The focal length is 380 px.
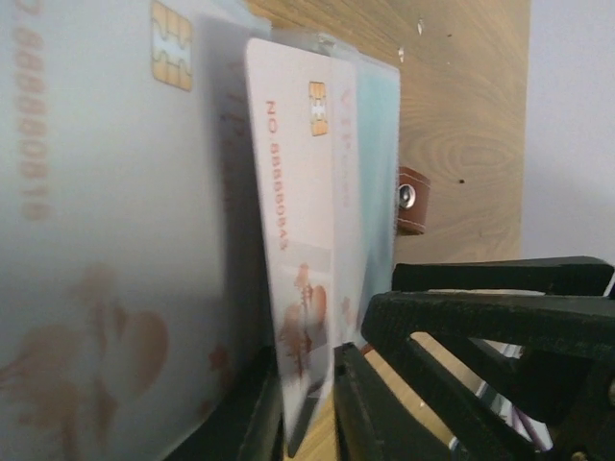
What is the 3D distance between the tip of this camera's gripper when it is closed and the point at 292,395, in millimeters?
8

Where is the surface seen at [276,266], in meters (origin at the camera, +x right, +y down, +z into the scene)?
(-0.007, 0.007, 0.086)

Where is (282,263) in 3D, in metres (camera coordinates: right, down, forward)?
(-0.006, 0.007, 0.088)

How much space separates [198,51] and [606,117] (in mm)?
508

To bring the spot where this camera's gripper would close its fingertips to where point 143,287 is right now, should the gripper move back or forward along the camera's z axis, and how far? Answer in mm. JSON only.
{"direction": "back", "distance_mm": 22}

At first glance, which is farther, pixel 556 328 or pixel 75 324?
pixel 556 328

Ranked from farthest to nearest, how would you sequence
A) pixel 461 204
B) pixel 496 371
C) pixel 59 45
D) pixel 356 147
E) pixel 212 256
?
pixel 461 204, pixel 496 371, pixel 356 147, pixel 212 256, pixel 59 45

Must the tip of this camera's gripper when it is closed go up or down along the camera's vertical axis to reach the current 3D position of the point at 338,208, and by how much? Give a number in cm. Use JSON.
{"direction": "up", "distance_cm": 4.1}

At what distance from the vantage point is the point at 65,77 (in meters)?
0.06

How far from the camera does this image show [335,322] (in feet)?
0.37

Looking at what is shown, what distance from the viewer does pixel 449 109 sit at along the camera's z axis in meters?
0.21

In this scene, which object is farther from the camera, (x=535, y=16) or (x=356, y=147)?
(x=535, y=16)

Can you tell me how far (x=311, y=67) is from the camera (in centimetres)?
8.9

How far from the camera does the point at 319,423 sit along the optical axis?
12.6 centimetres

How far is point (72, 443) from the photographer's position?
6.5 centimetres

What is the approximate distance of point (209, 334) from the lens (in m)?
0.09

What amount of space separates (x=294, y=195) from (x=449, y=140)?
157 mm

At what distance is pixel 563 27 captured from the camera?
1.420 feet

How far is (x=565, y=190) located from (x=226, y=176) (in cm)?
49.7

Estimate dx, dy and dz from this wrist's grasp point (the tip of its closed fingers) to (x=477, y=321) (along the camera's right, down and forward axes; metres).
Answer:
(0.045, -0.011, 0.005)

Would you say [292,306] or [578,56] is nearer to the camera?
[292,306]

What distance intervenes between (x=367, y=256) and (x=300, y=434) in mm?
58

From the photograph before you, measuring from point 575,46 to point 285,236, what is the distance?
20.17 inches

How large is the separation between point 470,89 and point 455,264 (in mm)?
147

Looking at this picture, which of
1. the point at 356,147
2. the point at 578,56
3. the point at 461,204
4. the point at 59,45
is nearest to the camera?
the point at 59,45

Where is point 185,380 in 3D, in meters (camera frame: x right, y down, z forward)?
(-0.026, 0.032, 0.083)

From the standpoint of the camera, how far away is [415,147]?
0.18 meters
